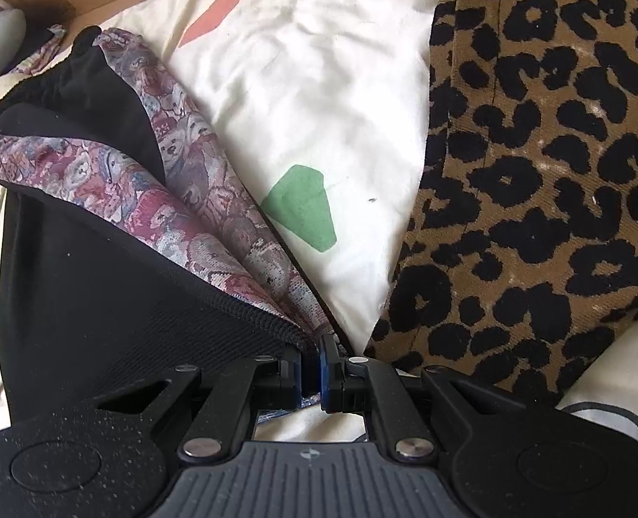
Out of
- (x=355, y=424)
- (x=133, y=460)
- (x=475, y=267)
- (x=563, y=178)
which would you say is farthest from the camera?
(x=355, y=424)

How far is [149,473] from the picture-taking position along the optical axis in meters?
0.046

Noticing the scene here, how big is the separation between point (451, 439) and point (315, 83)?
0.696 feet

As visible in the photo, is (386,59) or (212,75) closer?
(386,59)

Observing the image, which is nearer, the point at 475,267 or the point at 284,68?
the point at 475,267

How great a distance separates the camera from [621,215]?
3.93 inches

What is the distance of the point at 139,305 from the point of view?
0.186 metres

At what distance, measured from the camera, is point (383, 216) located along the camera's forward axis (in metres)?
0.173

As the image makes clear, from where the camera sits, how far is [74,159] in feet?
0.781

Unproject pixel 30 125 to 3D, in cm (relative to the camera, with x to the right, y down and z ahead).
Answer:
(-29.1, -13.6, 26.2)

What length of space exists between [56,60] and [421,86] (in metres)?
0.598

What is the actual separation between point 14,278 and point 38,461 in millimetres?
326

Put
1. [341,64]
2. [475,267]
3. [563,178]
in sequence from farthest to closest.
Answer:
[341,64]
[475,267]
[563,178]

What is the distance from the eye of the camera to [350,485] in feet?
0.157

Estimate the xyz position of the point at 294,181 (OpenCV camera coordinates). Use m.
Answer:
(-0.014, -0.044, 0.204)

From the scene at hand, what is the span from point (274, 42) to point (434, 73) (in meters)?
0.153

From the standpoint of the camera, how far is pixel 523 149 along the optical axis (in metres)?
0.119

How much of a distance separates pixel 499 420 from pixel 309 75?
22.3 cm

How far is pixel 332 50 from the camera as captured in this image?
214mm

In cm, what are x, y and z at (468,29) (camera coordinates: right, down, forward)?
(5.9, -9.1, 11.4)

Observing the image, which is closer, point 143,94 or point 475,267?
point 475,267

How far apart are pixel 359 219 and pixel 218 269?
73 millimetres

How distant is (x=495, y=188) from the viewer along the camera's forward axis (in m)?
0.131
